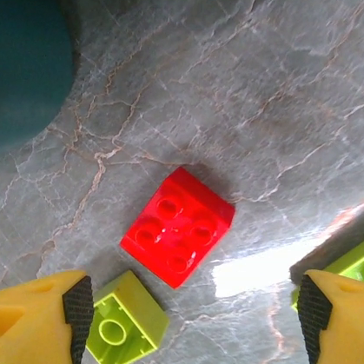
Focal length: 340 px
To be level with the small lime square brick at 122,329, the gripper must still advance 0.035 metres.
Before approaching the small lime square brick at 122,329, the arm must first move 0.033 metres left and 0.064 metres down.
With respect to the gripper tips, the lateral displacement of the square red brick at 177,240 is 0.007 metres left.
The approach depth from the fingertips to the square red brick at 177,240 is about 0.039 metres.
